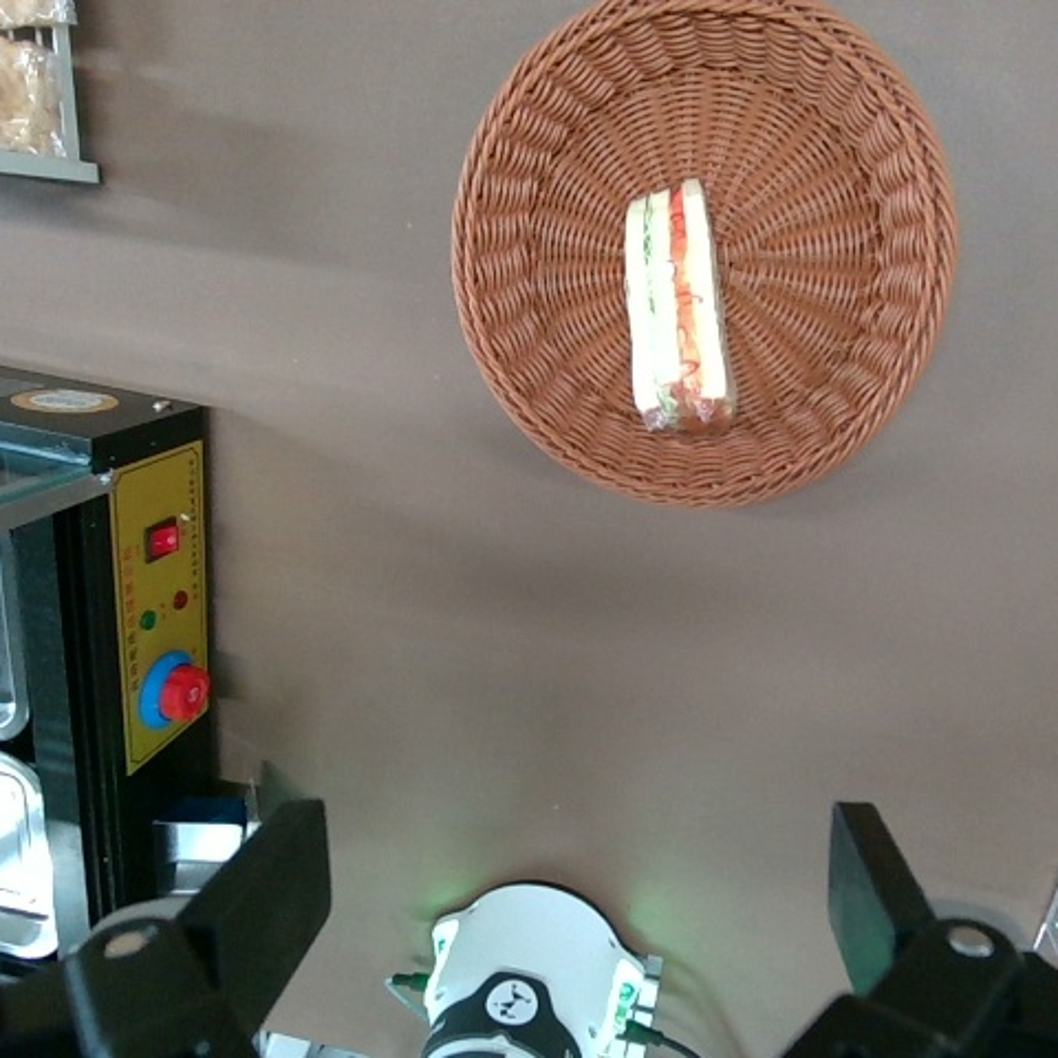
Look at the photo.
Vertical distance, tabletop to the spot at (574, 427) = 4 centimetres
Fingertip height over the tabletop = 44 centimetres
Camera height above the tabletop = 57 centimetres
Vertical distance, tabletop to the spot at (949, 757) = 0 centimetres
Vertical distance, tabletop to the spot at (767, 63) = 2 centimetres
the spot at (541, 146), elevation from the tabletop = 2 centimetres
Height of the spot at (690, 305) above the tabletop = 10 centimetres
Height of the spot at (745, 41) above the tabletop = 3 centimetres
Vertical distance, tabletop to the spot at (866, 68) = 6 centimetres
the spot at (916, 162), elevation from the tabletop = 6 centimetres
